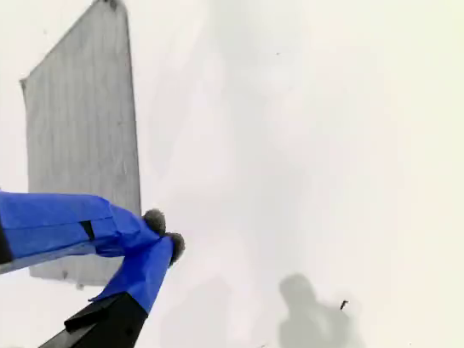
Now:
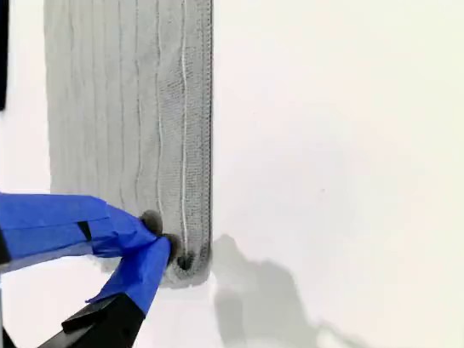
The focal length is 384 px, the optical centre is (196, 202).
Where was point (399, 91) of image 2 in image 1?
[202, 181]
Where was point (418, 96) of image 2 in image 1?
[207, 183]
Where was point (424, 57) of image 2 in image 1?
[208, 170]
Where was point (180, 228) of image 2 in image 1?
hidden
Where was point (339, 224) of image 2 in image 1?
[189, 233]
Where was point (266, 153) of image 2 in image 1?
[161, 206]
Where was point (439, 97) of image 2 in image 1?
[212, 184]
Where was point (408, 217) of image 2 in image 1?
[208, 226]
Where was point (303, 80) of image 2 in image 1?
[173, 175]
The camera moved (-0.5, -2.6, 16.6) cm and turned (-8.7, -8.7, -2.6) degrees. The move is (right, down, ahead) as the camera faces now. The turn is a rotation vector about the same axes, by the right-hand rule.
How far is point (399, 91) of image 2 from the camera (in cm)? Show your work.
Same point in image 1: (202, 181)
Lens distortion: small
Without the rotation = (202, 181) rotated by (8.7, 8.7, 2.6) degrees = (264, 122)
Shift in x = 264 − 399 = -135 px
Pixels from centre = 264 − 196 = 68 px
Depth = (focal length × move right − pixels from centre × move ahead) ÷ shift = (384 × (-0.5) − 68 × 16.6) ÷ (-135) = (-192 − 1128.8) ÷ (-135) = -1320.8 ÷ (-135) = 9.8 cm
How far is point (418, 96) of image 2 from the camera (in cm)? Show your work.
Same point in image 1: (207, 183)
Lens distortion: small
Without the rotation = (207, 183) rotated by (8.7, 8.7, 2.6) degrees = (269, 125)
Shift in x = 269 − 418 = -149 px
Pixels from centre = 269 − 196 = 73 px
Depth = (focal length × move right − pixels from centre × move ahead) ÷ shift = (384 × (-0.5) − 73 × 16.6) ÷ (-149) = (-192 − 1211.8) ÷ (-149) = -1403.8 ÷ (-149) = 9.4 cm
